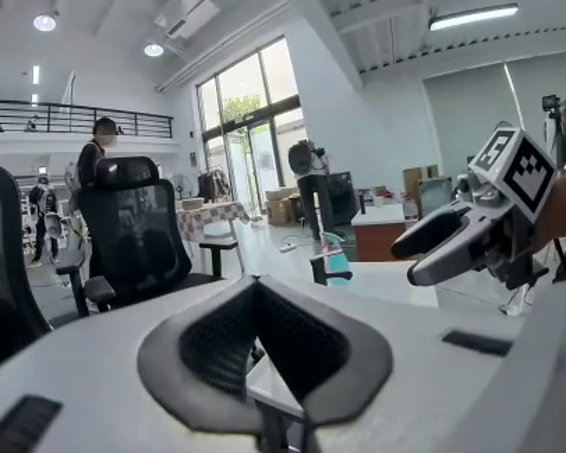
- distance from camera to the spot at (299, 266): 2.33 meters
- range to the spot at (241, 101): 4.84 meters
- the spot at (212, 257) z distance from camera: 1.07 meters
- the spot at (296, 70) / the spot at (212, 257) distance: 4.52 meters
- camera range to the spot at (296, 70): 3.80 meters
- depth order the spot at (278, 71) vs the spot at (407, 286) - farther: the spot at (278, 71)
